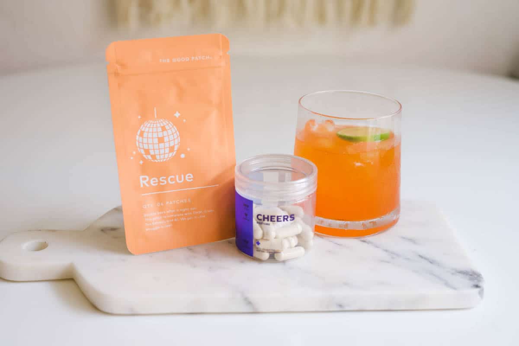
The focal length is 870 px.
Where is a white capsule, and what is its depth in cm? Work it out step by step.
Position in the image: (273, 244)
Edges: (255, 244), (289, 244)
Span in the image = 289 - 255 = 34 px
Physical span: about 2.5 cm
Distance from the camera = focal length * physical span / span in the image = 870 * 2.5 / 34 = 64.0 cm
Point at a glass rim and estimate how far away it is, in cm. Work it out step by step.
Position in the image: (352, 91)
Edges: (297, 102), (401, 108)
Span in the image = sqrt((401 - 297)^2 + (108 - 102)^2) = 104 px
Physical span: about 7.9 cm
Distance from the camera = focal length * physical span / span in the image = 870 * 7.9 / 104 = 66.1 cm
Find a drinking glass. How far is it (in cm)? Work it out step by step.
Position in the image: (352, 160)
Edges: (341, 90), (364, 235)
Span in the image = sqrt((364 - 341)^2 + (235 - 90)^2) = 147 px
Physical span: about 11.2 cm
Distance from the camera = focal length * physical span / span in the image = 870 * 11.2 / 147 = 66.3 cm
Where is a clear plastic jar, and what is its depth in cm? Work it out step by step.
Position in the image: (275, 206)
Edges: (273, 260), (278, 154)
Span in the image = sqrt((278 - 273)^2 + (260 - 154)^2) = 106 px
Physical span: about 7.7 cm
Distance from the camera = focal length * physical span / span in the image = 870 * 7.7 / 106 = 63.2 cm
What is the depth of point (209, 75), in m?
0.634
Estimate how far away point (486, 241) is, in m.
0.694
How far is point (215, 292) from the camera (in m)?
0.599
